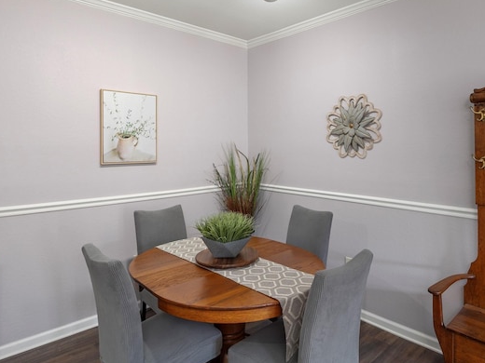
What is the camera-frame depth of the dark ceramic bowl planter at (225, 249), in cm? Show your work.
Edges: (201, 238), (249, 239)
True size across the view ≈ 28.4 cm
Apparent size = sqrt((249 - 201)^2 + (239 - 238)^2) = 48 px
Focal length ≈ 350 px
Depth = focal length * true size / apparent size = 350 * 28.4 / 48 = 207.1 cm
